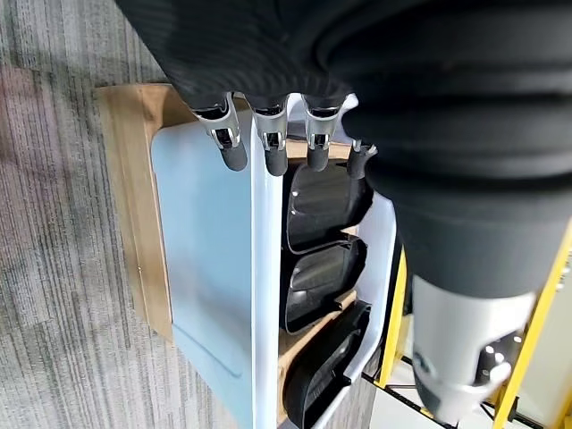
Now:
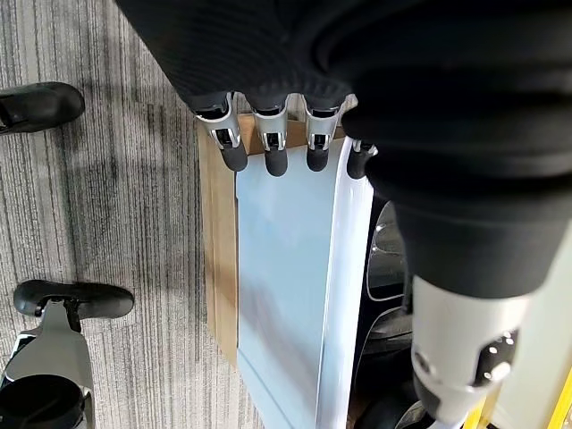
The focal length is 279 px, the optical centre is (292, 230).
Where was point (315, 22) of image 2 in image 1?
on the gripper
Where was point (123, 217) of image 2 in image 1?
[17, 202]
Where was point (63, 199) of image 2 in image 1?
out of view
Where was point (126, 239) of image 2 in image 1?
[23, 227]
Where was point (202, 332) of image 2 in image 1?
[130, 318]
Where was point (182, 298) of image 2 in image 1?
[102, 286]
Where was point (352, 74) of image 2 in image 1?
on the gripper
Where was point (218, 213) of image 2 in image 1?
[134, 190]
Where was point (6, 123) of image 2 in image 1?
out of view
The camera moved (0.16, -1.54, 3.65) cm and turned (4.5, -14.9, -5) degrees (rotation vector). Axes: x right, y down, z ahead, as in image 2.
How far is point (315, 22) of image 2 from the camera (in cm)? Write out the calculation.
Match in image 1: it moves with the camera, so can't triangulate
Depth by eye ≈ 5.4 cm
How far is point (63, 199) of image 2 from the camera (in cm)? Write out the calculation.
Match in image 1: out of view, so can't triangulate
Depth by eye ≈ 50.5 cm
